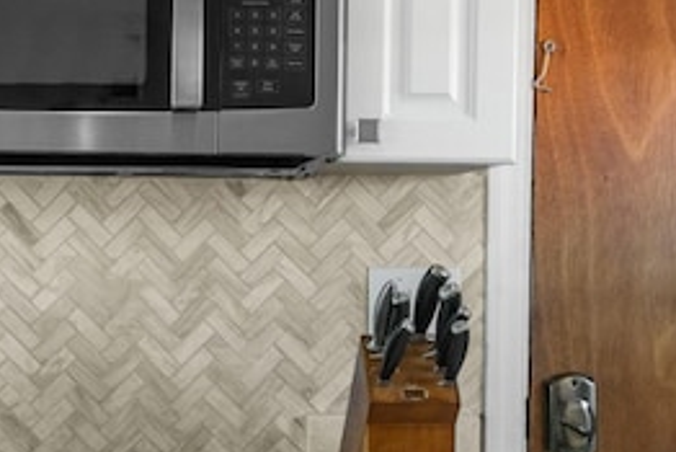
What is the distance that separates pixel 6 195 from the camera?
92.2 inches

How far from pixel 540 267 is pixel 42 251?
787mm

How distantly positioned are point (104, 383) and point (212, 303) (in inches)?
8.3

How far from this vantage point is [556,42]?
2471mm

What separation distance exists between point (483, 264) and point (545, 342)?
6.3 inches

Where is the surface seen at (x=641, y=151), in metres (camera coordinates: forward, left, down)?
(2.49, -0.48, -0.12)

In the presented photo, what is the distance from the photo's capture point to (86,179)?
236 centimetres

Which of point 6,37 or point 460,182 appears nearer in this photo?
point 6,37

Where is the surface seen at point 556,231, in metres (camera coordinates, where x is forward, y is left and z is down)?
(2.46, -0.34, 0.01)

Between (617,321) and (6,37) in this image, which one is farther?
(617,321)

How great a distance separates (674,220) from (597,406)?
1.05 ft

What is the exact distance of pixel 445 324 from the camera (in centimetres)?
206

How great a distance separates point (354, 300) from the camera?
2.41 m

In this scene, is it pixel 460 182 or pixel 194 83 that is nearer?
pixel 194 83

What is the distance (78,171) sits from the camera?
2.29m

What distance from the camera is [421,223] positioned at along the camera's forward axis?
243cm

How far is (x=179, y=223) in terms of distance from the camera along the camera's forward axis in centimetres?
238

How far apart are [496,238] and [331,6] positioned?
0.58 meters

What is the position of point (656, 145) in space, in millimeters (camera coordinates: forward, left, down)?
(2490, -501, -125)

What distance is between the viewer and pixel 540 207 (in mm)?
2460

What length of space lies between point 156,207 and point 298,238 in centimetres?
23
